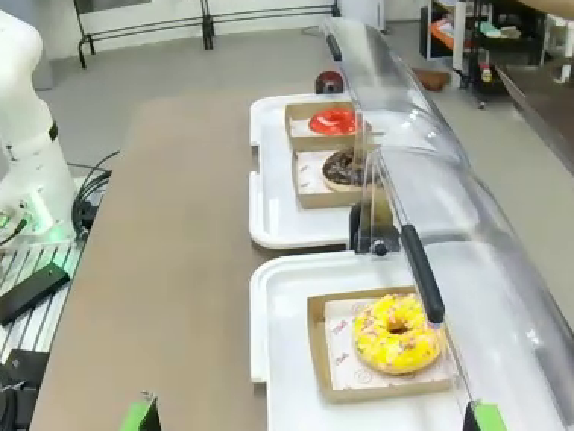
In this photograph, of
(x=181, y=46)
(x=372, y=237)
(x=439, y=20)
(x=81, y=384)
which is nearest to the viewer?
(x=81, y=384)

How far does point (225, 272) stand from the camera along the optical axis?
0.69m

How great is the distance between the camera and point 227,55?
4037 mm

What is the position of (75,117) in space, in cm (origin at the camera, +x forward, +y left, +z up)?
(337.8, 137.7, 65.6)

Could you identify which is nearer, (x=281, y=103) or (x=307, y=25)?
(x=281, y=103)

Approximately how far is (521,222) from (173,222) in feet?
5.72

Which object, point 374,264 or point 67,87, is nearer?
point 374,264

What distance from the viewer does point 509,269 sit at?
39.9cm

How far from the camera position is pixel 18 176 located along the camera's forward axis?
966 mm

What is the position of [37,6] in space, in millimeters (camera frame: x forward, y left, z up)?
(3626, 1851, 1592)

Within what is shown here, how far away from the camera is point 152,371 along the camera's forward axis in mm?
564

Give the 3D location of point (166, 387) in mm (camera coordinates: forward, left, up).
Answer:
(545, 127, -179)

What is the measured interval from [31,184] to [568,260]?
183.5 cm

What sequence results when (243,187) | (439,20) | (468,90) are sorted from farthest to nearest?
(439,20)
(468,90)
(243,187)

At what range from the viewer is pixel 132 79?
3804 mm

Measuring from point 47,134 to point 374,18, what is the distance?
3.81m

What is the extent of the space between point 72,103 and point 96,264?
320.6 centimetres

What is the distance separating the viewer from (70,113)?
3443mm

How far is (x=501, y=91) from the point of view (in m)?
3.12

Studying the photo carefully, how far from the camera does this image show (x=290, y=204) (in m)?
0.78

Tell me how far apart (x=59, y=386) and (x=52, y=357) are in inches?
1.88

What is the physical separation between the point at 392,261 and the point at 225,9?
13.781 feet

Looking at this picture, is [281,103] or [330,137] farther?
[281,103]
